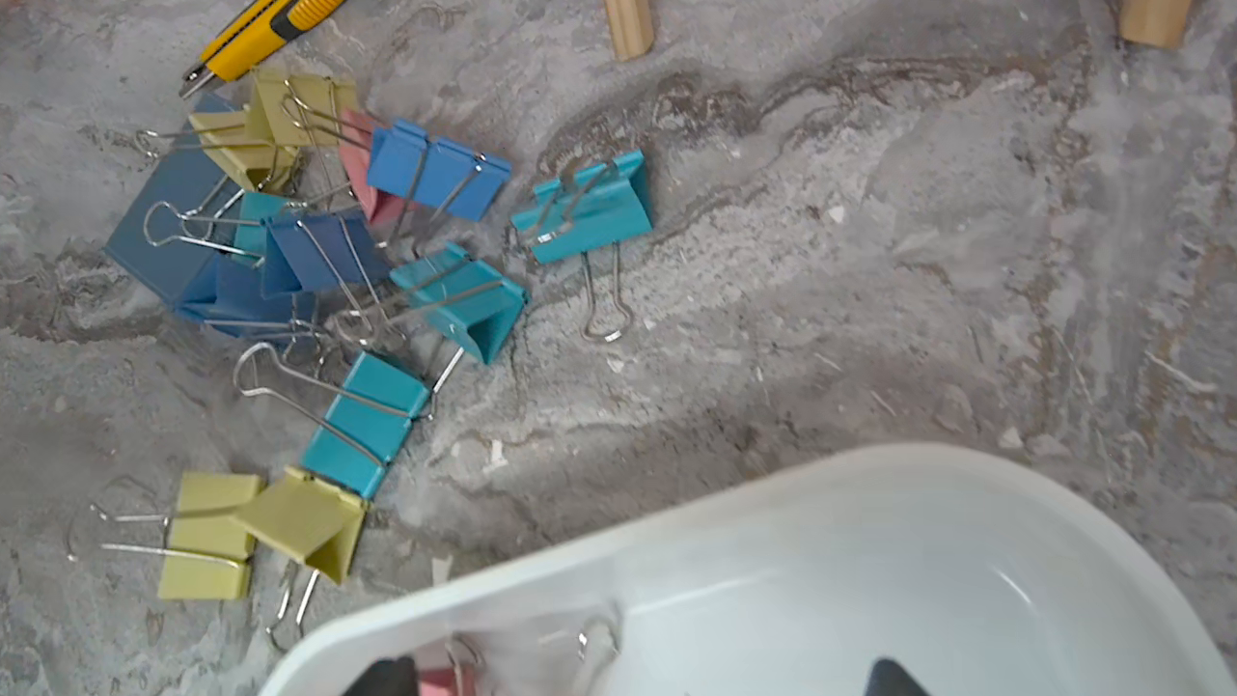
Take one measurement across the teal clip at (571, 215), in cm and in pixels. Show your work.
Actual size ≈ 5.5 cm
Endpoints: (518, 234), (646, 189)
Size in pixels = √((646 − 518)² + (234 − 189)²) = 136 px
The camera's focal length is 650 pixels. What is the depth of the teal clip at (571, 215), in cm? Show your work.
Distance = focal length × actual size ÷ size in pixels = 650 × 5.5 ÷ 136 = 26.3 cm
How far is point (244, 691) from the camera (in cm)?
28.5
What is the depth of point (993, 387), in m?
0.198
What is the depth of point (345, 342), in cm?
31.6
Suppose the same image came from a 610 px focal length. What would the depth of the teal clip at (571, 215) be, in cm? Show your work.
Distance = focal length × actual size ÷ size in pixels = 610 × 5.5 ÷ 136 = 24.7 cm
